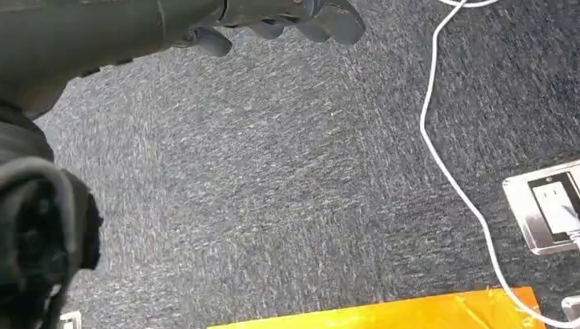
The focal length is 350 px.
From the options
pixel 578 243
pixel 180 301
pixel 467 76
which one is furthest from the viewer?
pixel 180 301

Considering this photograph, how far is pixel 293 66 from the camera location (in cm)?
79.5

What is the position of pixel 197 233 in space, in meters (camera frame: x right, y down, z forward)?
(-0.233, 0.172, 0.861)

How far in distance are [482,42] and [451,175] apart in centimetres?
24.0

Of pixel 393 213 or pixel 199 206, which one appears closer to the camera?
pixel 393 213

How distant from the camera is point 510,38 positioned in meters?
0.578

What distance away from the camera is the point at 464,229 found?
22.57 inches

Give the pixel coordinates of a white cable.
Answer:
[439,162]

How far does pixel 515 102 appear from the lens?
560 mm

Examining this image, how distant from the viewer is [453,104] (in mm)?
609

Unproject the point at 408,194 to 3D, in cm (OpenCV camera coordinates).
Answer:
(21.4, 5.5, 62.6)

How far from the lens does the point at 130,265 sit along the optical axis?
3.158ft

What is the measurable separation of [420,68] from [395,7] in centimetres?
14.5

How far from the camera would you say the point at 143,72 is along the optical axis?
3.471 ft

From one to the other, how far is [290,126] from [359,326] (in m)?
0.427

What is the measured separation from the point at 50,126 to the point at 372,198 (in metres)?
1.263

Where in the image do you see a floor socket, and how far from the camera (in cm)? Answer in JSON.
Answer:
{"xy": [558, 203], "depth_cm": 51.0}

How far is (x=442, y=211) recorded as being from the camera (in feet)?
1.949

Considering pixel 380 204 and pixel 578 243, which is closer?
pixel 578 243
